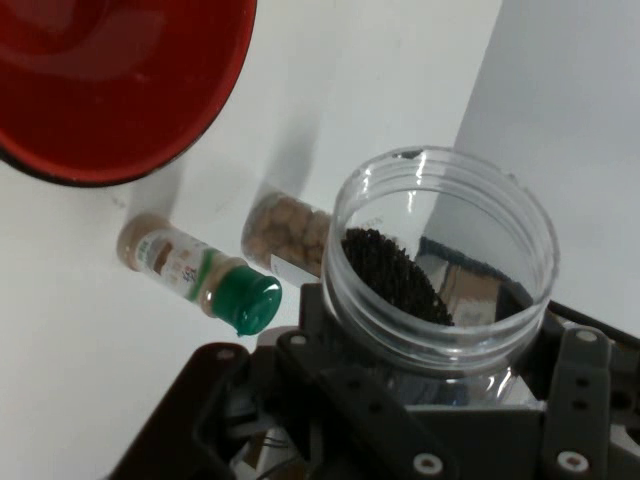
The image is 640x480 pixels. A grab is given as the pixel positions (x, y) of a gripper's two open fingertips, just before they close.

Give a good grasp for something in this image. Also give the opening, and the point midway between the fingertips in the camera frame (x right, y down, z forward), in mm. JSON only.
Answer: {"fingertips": [[197, 333], [250, 242]], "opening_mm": 60, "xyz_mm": [-56, 28, 350]}

